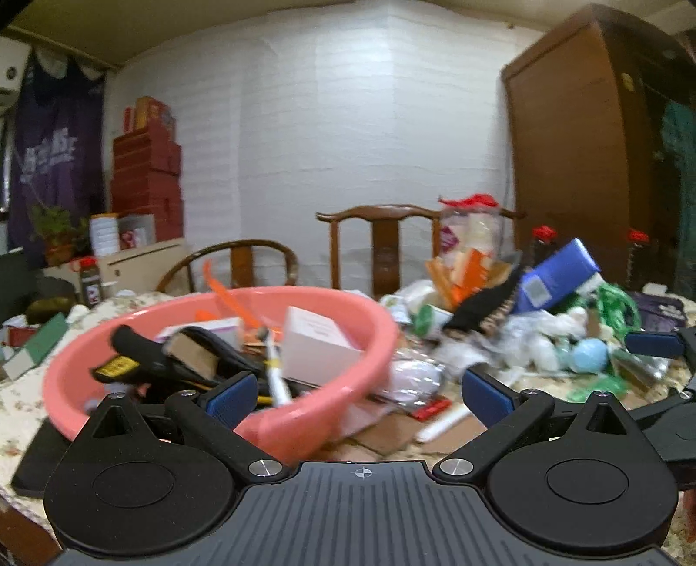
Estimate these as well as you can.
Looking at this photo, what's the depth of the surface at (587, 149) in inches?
36.2

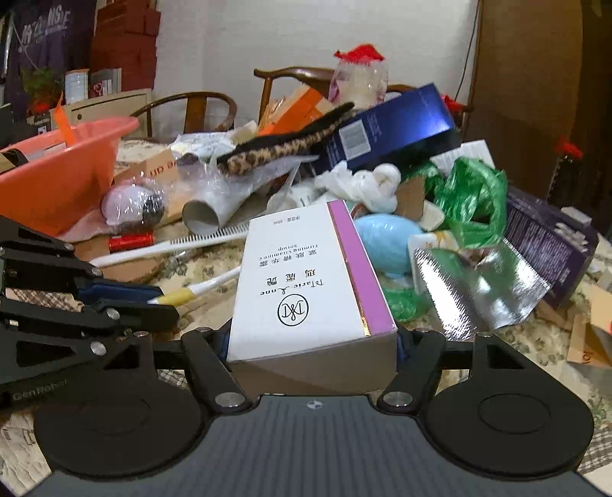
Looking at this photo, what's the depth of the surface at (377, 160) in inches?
11.1

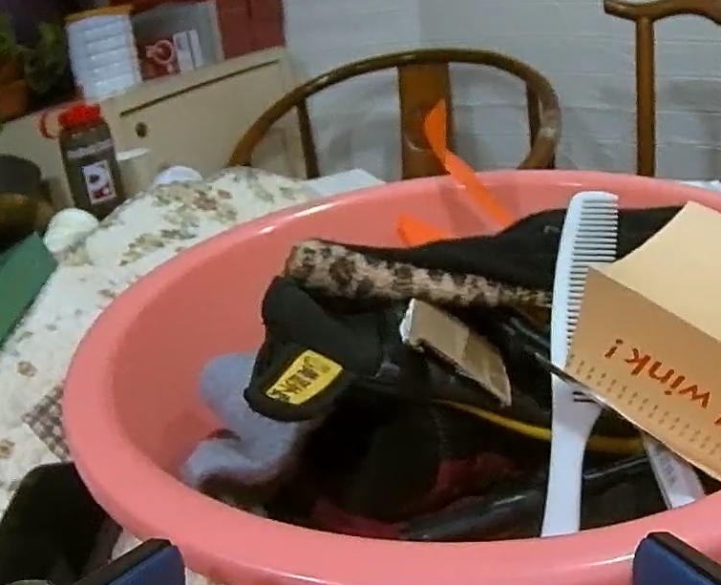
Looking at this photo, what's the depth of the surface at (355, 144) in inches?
67.1

